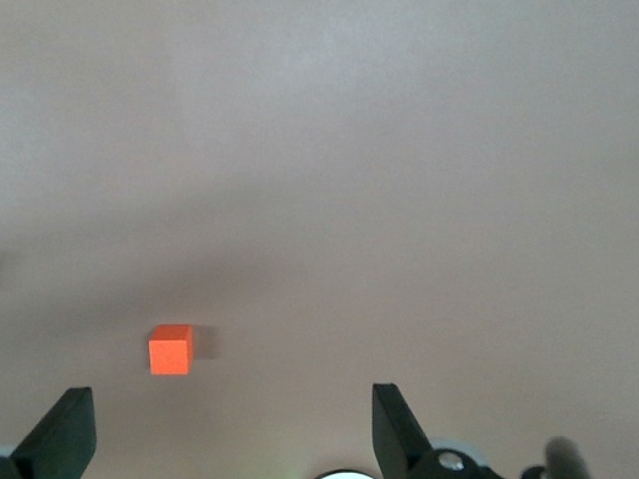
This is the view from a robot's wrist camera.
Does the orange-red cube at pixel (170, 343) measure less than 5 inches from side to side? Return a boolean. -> True
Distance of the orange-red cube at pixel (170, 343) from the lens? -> Approximately 62.1 centimeters.
